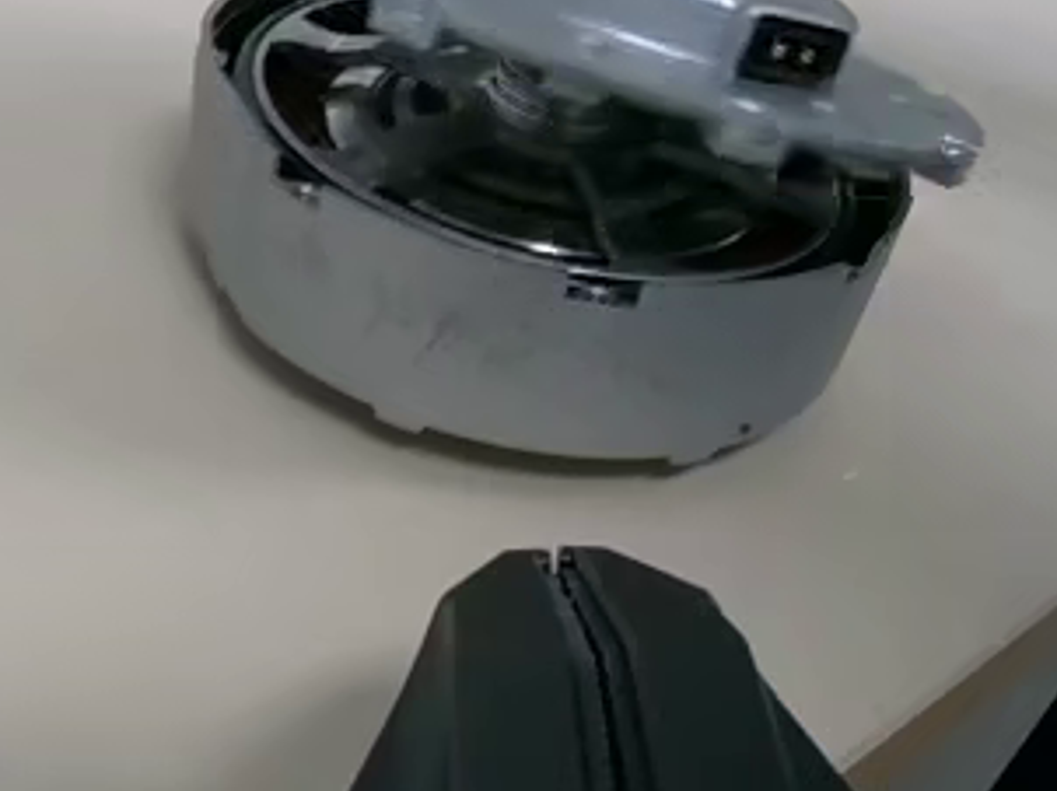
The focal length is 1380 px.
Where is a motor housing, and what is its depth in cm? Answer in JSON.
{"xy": [512, 320], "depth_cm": 14.1}
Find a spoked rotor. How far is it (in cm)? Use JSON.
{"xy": [547, 162], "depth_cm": 14.9}
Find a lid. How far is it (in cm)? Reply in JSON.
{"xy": [596, 5], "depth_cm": 15.0}
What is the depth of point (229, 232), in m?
0.155
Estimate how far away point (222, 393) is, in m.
0.157
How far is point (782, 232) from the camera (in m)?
0.146
